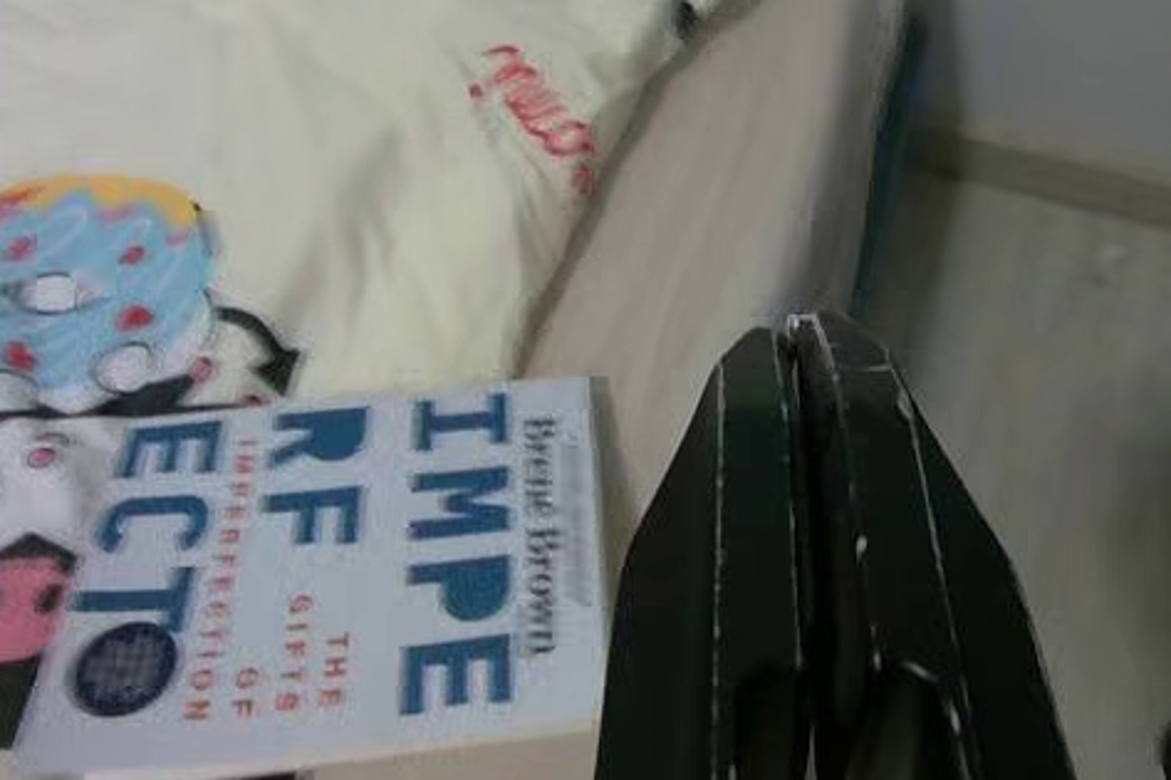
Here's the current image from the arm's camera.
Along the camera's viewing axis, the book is 39.6 centimeters out.
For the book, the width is 20.0 centimeters.
